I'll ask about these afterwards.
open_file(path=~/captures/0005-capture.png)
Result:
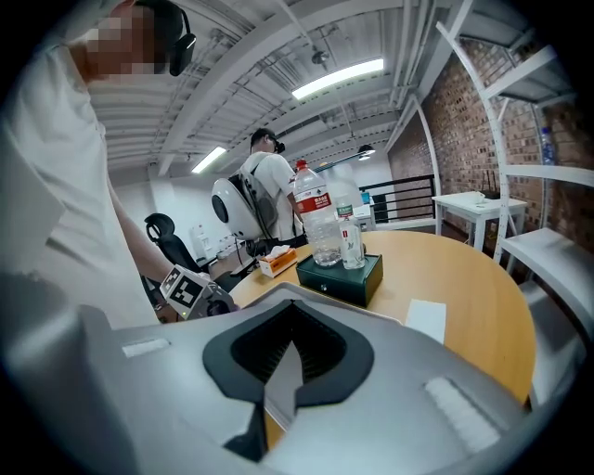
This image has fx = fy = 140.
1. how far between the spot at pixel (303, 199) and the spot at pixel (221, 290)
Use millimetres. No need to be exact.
315 mm.
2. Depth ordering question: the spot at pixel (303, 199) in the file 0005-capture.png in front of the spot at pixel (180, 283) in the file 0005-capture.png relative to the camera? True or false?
False.
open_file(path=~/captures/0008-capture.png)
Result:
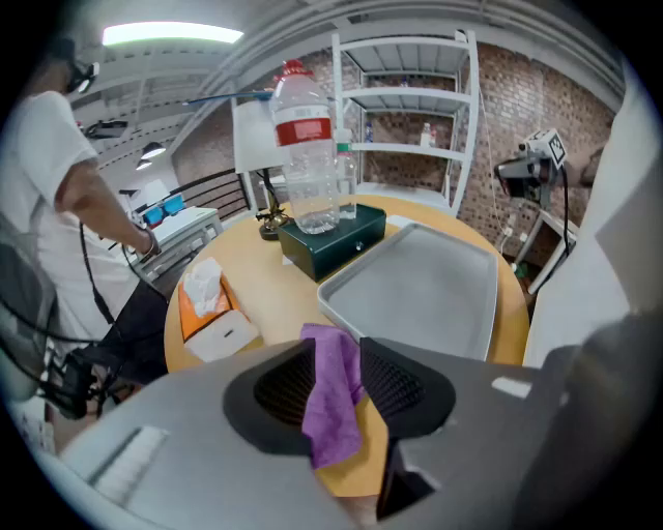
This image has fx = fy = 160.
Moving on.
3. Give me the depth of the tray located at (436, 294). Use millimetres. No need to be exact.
254 mm.
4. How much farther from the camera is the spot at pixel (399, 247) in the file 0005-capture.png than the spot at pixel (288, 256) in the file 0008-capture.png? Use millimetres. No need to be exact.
139 mm.
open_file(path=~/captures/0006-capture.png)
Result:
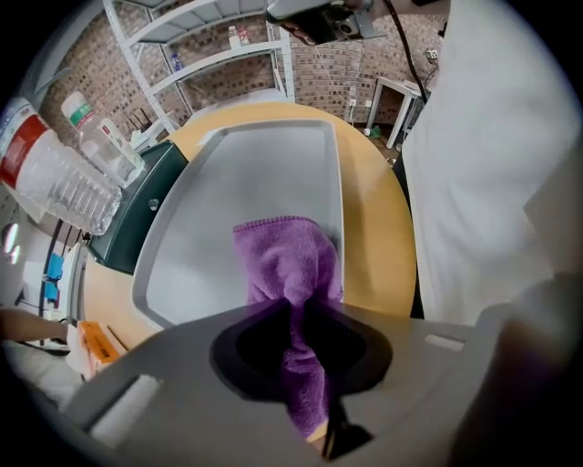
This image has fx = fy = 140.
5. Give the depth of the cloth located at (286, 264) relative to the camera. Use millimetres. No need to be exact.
103 mm.
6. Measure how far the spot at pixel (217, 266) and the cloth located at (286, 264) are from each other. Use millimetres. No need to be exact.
83 mm.
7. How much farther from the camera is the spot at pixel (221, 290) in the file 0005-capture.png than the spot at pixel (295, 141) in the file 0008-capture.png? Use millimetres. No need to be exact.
76 mm.
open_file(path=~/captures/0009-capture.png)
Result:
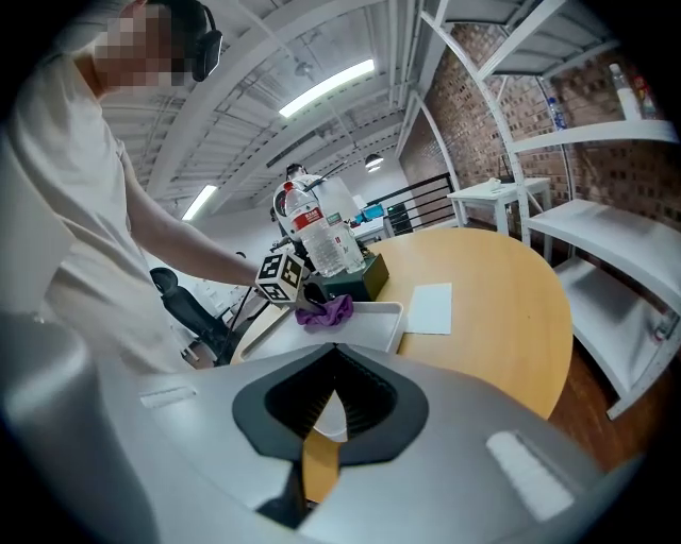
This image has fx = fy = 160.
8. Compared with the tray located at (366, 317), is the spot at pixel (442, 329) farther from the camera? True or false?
False.
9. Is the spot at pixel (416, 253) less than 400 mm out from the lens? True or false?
False.
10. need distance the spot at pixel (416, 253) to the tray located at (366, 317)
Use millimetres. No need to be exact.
350 mm.
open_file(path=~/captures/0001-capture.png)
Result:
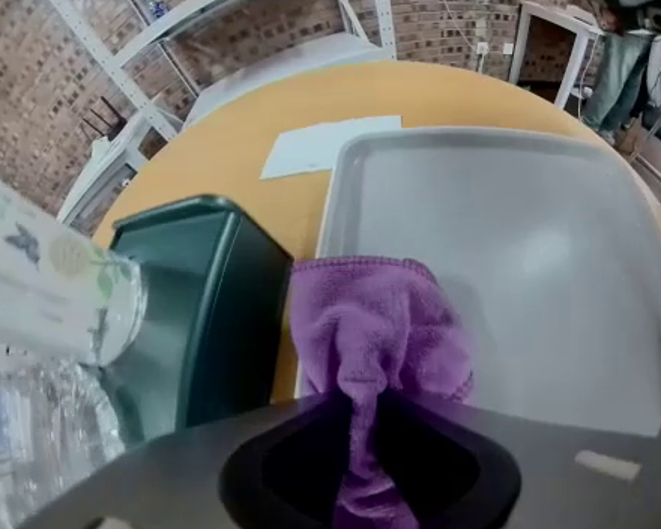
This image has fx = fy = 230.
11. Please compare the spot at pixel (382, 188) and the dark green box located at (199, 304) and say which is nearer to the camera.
The dark green box located at (199, 304).
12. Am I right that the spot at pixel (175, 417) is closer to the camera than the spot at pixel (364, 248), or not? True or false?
True.
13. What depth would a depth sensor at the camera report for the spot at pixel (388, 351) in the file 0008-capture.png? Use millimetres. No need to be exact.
81 mm.
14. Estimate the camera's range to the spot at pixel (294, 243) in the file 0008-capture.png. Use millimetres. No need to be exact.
327 mm.
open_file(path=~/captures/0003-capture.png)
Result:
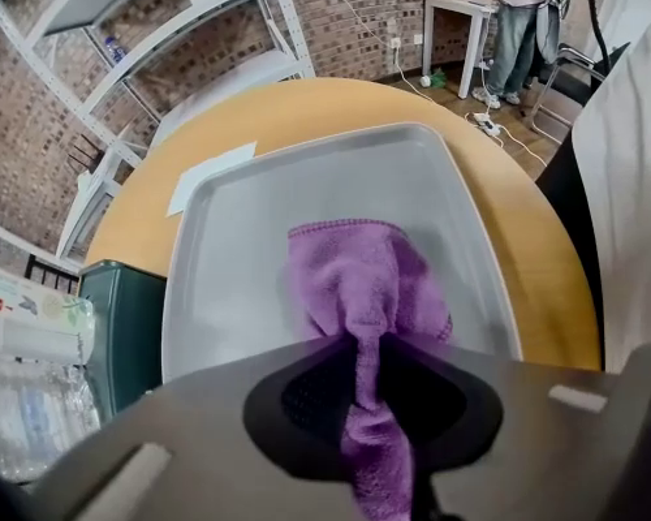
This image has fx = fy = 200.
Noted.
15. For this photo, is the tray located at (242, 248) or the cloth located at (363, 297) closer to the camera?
The cloth.
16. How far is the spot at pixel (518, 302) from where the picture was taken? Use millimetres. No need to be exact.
97 mm.
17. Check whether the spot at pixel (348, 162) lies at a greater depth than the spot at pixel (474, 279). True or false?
True.
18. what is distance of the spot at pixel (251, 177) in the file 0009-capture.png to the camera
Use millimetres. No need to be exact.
3339 mm.
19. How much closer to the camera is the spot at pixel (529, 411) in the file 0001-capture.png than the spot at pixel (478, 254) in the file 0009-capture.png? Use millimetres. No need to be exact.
292 mm.
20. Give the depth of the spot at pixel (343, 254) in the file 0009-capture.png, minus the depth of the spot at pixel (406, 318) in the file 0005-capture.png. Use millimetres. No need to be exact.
219 mm.
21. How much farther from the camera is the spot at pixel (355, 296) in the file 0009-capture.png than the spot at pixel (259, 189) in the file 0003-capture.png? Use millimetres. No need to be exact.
241 mm.
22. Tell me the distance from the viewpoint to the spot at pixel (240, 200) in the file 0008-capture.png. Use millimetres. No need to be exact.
2788 mm.
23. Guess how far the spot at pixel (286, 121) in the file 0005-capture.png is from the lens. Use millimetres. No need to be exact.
2466 mm.
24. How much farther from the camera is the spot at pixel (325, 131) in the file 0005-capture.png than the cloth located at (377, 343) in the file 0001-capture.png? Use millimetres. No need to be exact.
3201 mm.
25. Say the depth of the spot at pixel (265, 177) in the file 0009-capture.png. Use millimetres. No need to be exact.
3742 mm.
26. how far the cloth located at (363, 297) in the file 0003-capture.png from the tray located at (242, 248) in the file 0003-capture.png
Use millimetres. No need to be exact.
117 mm.
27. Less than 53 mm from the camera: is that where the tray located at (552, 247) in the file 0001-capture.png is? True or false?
False.
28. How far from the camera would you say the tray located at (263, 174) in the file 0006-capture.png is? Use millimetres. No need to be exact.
188 mm.
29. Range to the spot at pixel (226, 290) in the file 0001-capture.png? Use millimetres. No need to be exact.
109 mm.
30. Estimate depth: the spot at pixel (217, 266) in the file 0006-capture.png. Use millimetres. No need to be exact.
133 mm.
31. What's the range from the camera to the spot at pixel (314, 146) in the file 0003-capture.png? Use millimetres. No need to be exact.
164 mm.
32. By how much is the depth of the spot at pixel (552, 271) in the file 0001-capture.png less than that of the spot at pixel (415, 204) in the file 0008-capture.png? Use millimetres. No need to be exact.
575 mm.
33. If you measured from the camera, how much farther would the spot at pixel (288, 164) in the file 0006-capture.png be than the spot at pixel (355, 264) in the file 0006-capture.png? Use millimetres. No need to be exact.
59 mm.
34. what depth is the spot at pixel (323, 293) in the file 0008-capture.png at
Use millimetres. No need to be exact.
258 mm.
